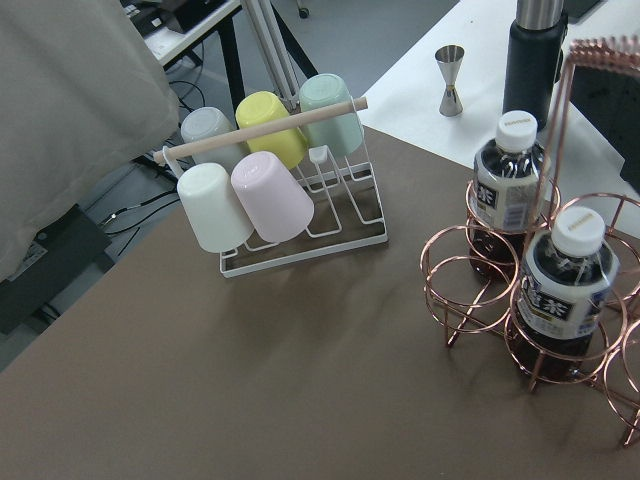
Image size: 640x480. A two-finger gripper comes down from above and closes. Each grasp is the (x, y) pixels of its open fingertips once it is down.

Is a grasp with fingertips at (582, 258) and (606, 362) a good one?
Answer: No

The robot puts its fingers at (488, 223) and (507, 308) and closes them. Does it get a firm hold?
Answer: No

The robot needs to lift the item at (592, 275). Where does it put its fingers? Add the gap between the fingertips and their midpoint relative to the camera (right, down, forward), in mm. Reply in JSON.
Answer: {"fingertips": [[518, 273], [620, 230]], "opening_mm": 75, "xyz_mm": [168, 6, 314]}

